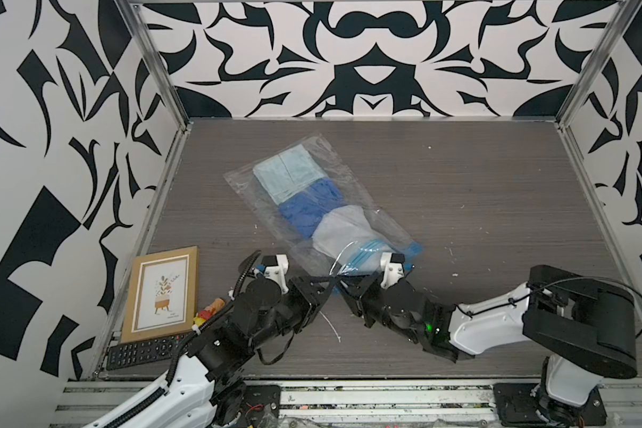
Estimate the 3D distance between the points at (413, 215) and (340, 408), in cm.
45.1
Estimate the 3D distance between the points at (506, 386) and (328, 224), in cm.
47.7
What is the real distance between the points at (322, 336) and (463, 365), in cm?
29.0
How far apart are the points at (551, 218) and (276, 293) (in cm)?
72.8
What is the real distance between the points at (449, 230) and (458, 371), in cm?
31.5
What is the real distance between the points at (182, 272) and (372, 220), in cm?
45.2
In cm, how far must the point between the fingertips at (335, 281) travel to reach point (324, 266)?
3.8
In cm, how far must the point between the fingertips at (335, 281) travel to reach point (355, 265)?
5.1
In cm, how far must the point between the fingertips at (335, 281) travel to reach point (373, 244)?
10.7
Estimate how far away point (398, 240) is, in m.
0.919
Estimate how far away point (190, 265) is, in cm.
91.6
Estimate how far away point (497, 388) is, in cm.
77.1
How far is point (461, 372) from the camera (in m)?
0.797
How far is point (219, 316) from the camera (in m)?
0.650
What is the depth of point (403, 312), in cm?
63.4
